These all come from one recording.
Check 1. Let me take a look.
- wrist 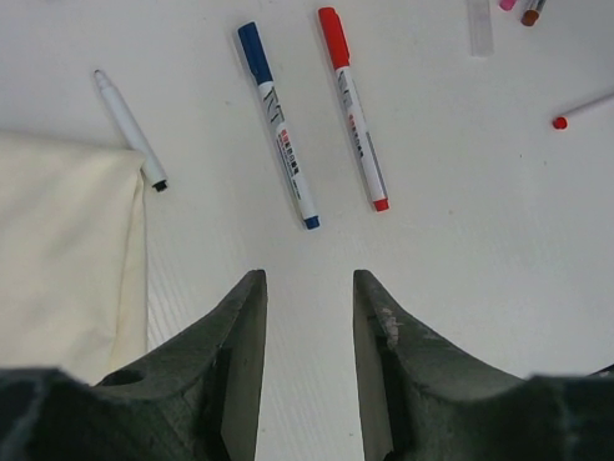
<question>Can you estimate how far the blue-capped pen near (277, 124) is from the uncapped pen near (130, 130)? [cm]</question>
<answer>about 9.1 cm</answer>
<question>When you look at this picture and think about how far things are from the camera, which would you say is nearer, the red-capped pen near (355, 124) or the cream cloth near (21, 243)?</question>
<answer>the cream cloth</answer>
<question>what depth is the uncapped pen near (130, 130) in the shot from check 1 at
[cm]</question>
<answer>about 29.9 cm</answer>
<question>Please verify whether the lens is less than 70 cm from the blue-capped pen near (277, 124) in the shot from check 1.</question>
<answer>yes</answer>
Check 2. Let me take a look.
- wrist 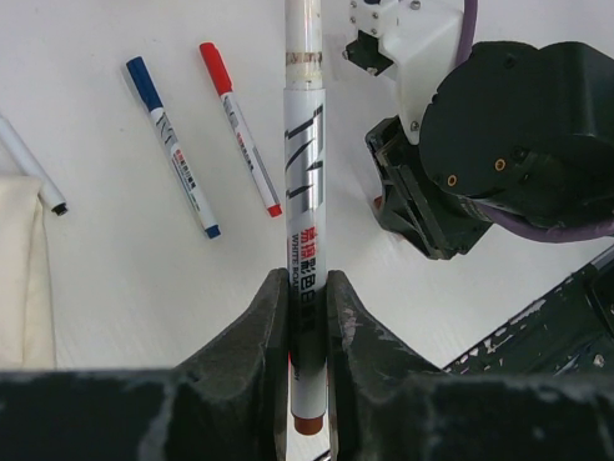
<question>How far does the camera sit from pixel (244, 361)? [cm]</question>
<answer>about 8.2 cm</answer>
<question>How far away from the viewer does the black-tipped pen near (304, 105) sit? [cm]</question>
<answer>about 10.7 cm</answer>
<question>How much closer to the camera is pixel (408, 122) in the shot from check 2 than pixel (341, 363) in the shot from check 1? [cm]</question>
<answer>6.1 cm</answer>
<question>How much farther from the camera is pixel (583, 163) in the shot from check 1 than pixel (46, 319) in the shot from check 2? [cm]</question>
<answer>6.5 cm</answer>
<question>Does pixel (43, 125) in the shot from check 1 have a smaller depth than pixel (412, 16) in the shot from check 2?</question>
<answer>no</answer>
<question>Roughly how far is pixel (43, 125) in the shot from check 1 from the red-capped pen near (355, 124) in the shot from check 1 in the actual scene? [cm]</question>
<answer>about 19.5 cm</answer>
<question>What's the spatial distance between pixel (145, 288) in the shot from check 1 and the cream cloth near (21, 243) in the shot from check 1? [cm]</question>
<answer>about 7.3 cm</answer>
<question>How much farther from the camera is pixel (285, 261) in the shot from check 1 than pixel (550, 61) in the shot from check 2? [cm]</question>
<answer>16.6 cm</answer>
